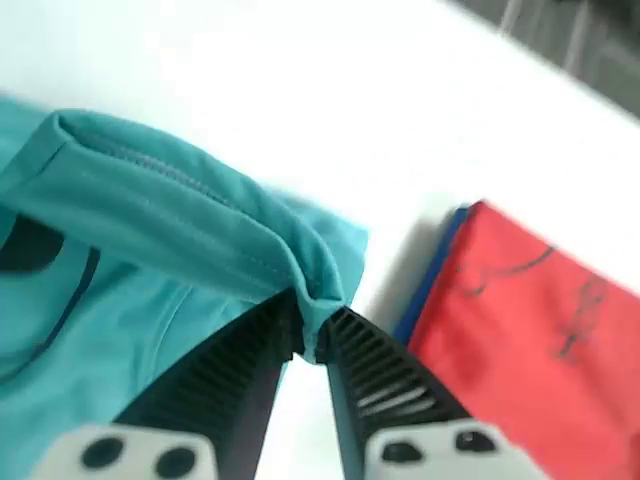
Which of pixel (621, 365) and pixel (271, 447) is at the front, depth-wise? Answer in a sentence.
Pixel (271, 447) sits closer.
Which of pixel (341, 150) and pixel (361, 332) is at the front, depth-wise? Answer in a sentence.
Pixel (361, 332) sits closer.
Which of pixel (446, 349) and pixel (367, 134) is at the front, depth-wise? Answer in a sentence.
Pixel (446, 349) sits closer.
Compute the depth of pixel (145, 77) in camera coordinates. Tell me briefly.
Somewhere near 23.7 cm.
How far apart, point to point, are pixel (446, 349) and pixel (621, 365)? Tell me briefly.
Roughly 11.4 cm.
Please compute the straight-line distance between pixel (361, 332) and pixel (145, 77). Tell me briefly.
Somewhere around 19.1 cm.
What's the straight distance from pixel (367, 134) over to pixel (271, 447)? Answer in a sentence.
I get 17.4 cm.
